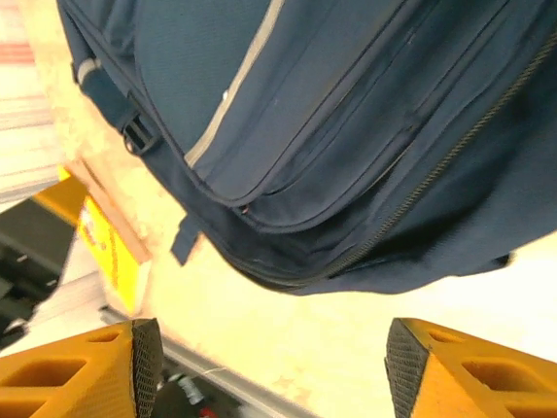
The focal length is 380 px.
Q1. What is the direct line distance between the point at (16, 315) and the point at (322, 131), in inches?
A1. 8.8

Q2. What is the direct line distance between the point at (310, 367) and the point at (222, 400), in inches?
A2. 7.2

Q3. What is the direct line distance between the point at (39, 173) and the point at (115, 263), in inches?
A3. 8.7

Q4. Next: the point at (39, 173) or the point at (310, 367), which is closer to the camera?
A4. point at (310, 367)

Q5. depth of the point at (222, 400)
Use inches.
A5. 17.7

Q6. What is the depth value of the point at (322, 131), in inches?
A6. 6.7

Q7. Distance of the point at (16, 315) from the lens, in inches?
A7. 9.4

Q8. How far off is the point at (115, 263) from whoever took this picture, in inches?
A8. 21.5

